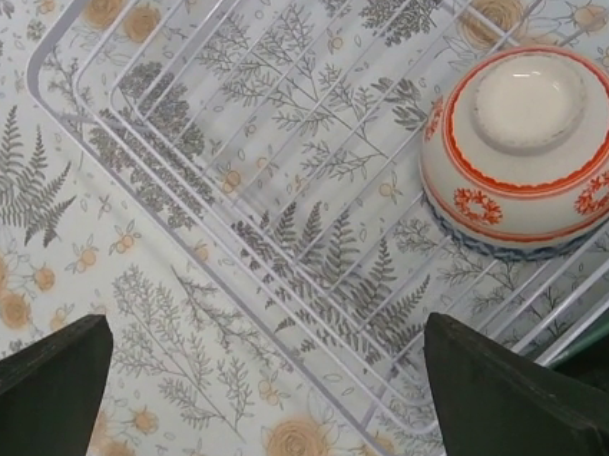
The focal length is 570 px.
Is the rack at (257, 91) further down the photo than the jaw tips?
no

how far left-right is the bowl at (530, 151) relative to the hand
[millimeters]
right 123 mm

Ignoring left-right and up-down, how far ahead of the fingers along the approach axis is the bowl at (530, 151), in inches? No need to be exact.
approx. 5 in

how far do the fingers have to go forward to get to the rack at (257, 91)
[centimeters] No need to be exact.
approx. 27 cm

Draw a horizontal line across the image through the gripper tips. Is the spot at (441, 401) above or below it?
below

